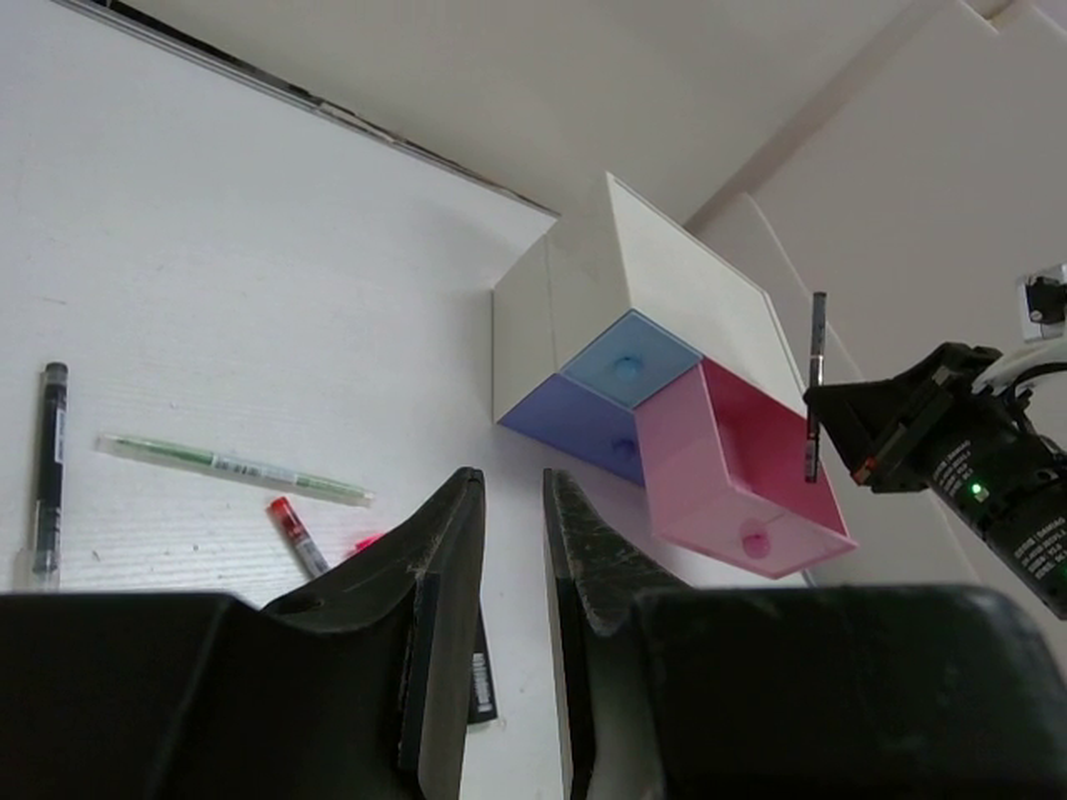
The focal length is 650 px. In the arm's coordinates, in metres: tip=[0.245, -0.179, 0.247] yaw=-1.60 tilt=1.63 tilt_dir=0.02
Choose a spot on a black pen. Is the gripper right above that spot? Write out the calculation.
Black pen: at (54, 400)
Going straight down, the gripper lands at: (190, 738)
Error right in the image ≈ -0.114 m
Error up in the image ≈ 0.131 m
Image right, in the arm's axes = (cos(yaw), sin(yaw)) = (cos(-1.60), sin(-1.60)) = (-0.029, -1.000)
Image up, in the arm's axes = (-sin(yaw), cos(yaw)) = (1.000, -0.029)
Move = error right × image right + error up × image up = -0.114 × (-0.029, -1.000) + 0.131 × (1.000, -0.029) = (0.134, 0.110) m
New position = tip + move = (0.245, -0.179) + (0.134, 0.110) = (0.379, -0.069) m
Distance to move = √(0.134² + 0.110²) = 0.173 m
Lined up (within 0.02 m)? 0.173 ≥ 0.02, so no
